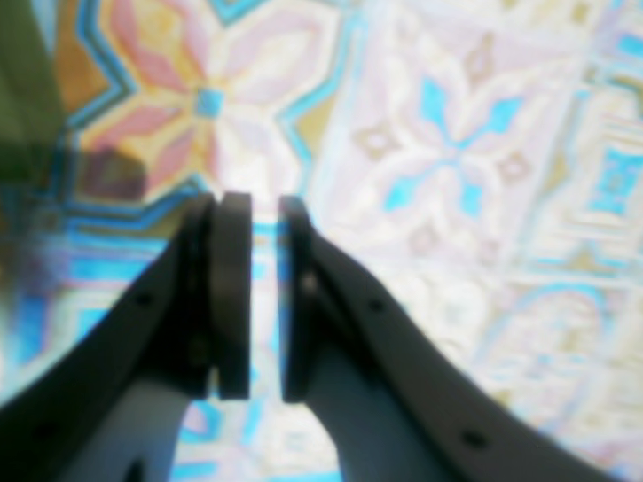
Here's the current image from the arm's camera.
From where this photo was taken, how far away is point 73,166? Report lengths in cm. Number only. 12.0
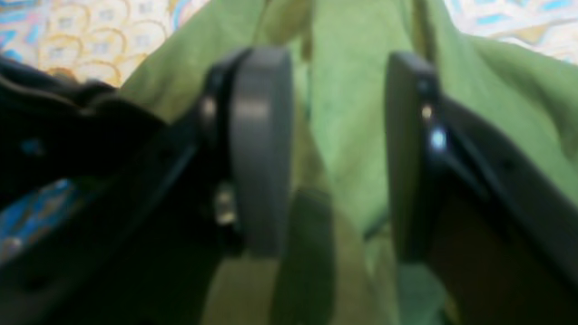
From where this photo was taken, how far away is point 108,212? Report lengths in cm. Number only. 7.4
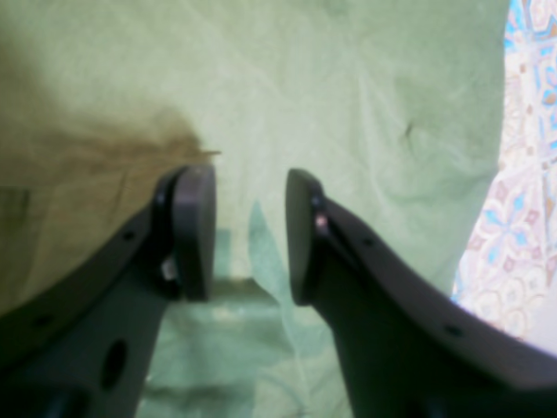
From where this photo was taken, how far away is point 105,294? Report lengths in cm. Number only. 6.1
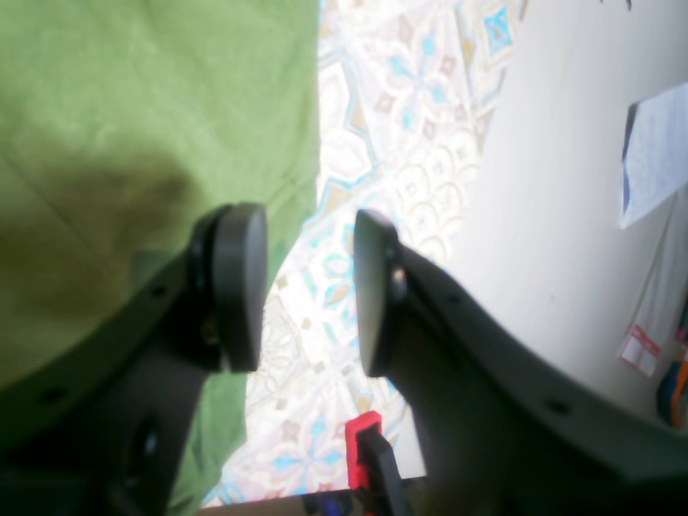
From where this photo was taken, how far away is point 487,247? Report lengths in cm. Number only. 34.5
